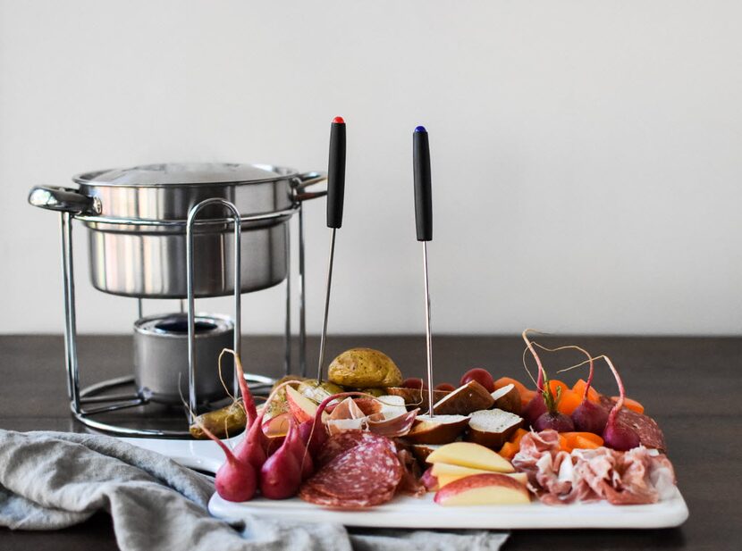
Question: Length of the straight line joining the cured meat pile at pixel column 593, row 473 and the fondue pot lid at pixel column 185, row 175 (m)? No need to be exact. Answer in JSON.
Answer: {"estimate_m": 0.4}

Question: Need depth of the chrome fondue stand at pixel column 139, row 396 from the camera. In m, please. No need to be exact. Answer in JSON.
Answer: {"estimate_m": 1.3}

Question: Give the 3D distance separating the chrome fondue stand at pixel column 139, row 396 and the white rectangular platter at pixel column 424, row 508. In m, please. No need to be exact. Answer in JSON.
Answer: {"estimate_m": 0.4}

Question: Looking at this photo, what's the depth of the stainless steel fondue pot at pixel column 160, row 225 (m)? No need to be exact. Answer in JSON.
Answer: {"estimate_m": 1.2}

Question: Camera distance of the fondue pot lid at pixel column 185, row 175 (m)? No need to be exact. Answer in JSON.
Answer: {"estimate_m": 1.3}

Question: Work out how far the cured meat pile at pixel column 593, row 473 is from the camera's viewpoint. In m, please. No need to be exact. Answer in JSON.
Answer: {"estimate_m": 1.1}

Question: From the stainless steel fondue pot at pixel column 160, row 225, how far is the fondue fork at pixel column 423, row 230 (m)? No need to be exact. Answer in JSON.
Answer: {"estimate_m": 0.2}

